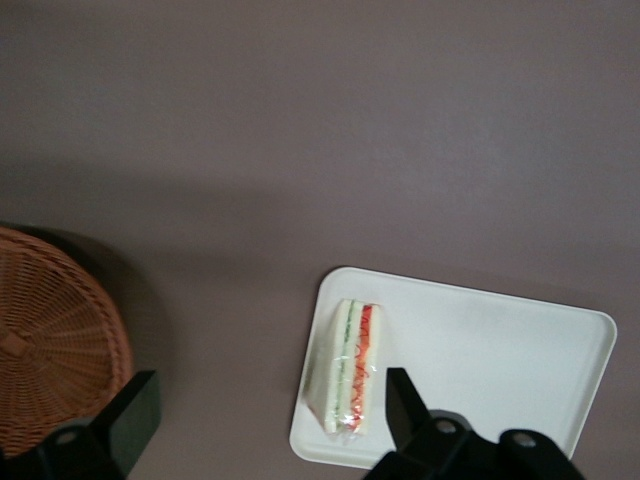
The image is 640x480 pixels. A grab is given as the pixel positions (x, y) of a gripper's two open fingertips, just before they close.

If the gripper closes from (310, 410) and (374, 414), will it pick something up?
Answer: Yes

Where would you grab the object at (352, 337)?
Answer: [[314, 384], [379, 395]]

